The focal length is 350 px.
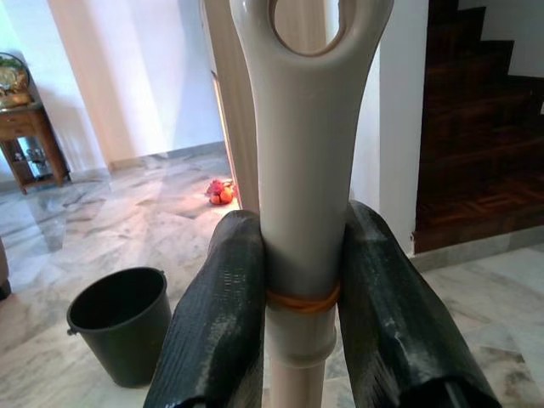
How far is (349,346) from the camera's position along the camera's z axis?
0.08m

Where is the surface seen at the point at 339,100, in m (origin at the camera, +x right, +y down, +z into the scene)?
(0.012, -0.019, 0.064)

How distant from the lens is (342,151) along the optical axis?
0.227 ft

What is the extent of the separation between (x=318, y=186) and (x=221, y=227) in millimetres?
29

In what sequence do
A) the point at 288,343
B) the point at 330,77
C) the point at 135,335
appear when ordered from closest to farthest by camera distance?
the point at 330,77 → the point at 288,343 → the point at 135,335

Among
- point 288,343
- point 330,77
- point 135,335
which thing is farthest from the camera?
point 135,335

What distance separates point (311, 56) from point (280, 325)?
6.5 cm

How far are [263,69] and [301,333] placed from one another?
2.56 inches

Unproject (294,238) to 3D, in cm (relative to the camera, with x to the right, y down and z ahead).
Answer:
(0.5, 0.8, 7.5)

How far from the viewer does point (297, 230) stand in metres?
0.07

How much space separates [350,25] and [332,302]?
0.06 m

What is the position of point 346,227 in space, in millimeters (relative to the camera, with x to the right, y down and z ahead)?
(17, 6, 82)

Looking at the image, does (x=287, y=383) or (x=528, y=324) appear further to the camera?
(x=528, y=324)

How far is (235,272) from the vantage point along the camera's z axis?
66mm

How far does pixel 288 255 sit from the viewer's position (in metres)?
0.08

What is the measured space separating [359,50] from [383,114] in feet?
3.28

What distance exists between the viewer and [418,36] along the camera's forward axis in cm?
91.2

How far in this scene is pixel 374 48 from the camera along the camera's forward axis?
0.06 m

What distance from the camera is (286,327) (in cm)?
9.0

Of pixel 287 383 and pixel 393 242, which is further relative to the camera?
pixel 287 383

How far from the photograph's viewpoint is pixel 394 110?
981 mm

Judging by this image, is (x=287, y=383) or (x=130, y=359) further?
(x=130, y=359)
